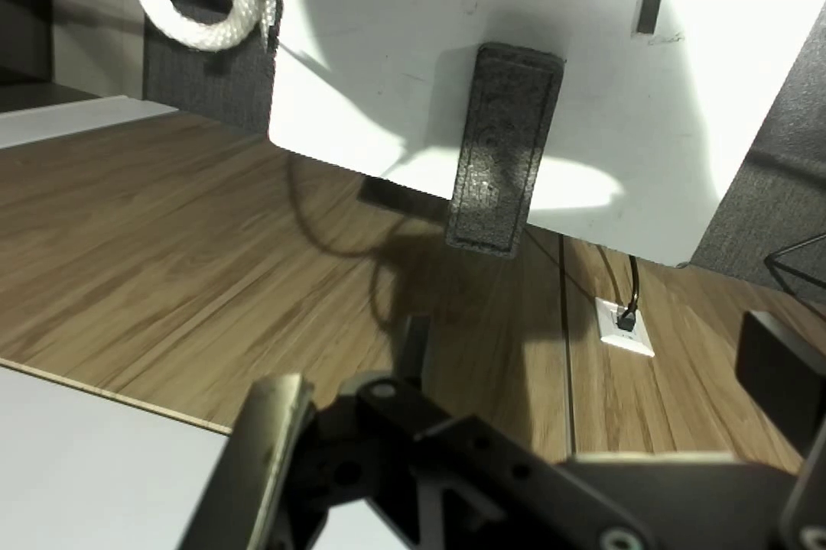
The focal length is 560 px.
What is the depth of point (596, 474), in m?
0.085
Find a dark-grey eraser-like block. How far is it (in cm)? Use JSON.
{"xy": [518, 73], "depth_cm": 32.0}
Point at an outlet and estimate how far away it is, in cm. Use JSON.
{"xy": [630, 341], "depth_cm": 86.0}
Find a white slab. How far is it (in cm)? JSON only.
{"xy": [668, 92], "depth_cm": 33.7}
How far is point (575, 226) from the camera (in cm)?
37.9
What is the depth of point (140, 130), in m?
1.164
